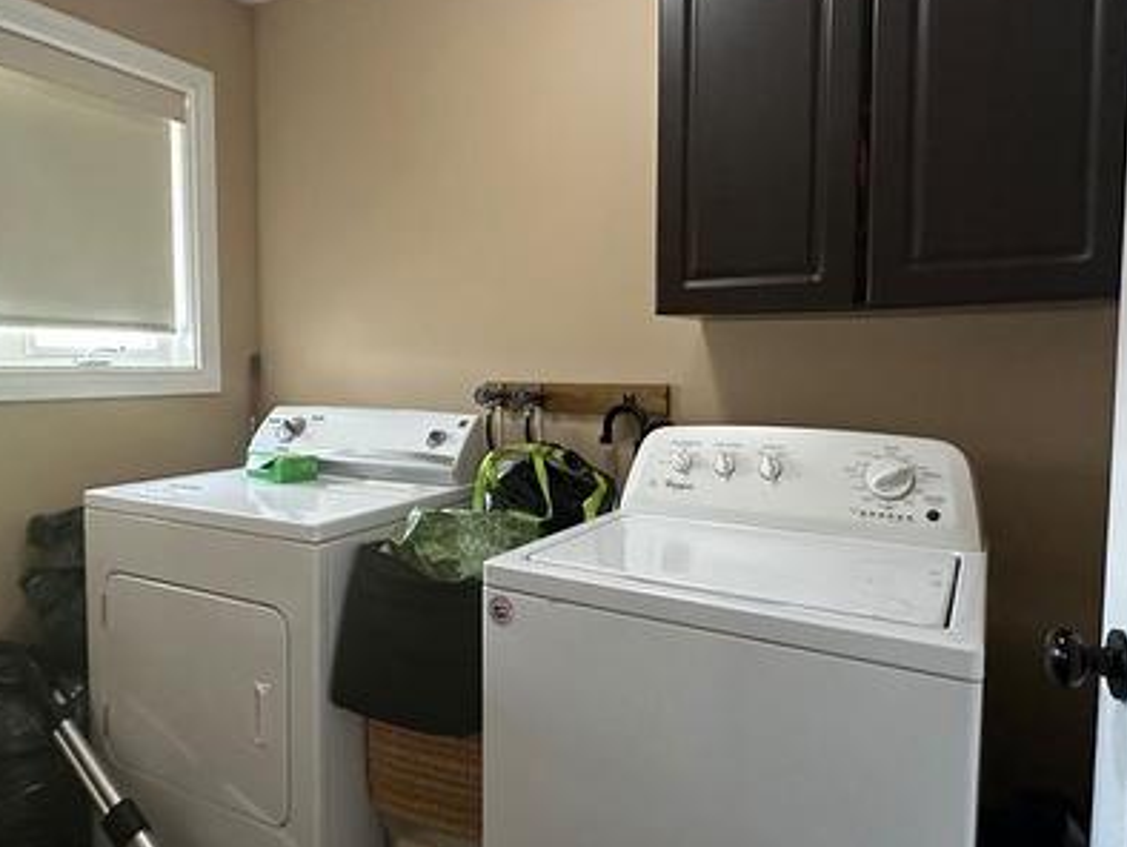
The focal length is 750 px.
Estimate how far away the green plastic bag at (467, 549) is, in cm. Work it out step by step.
Edges: (394, 537), (540, 537)
True span ~ 29.7 cm
Span in pixels = 540 - 394 = 146 px
Distance from the camera = focal length * true span / span in pixels = 750 * 29.7 / 146 = 152.6 cm
